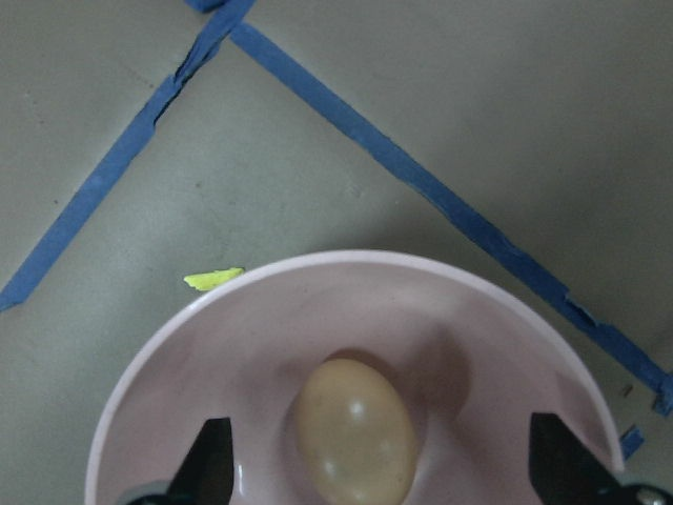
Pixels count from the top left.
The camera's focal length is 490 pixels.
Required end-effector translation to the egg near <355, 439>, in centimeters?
left: 0.7 centimetres, then down: 0.8 centimetres, then forward: 0.8 centimetres
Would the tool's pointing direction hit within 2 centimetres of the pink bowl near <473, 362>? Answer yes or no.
no
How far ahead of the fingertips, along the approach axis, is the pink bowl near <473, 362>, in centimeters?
about 2.0 centimetres
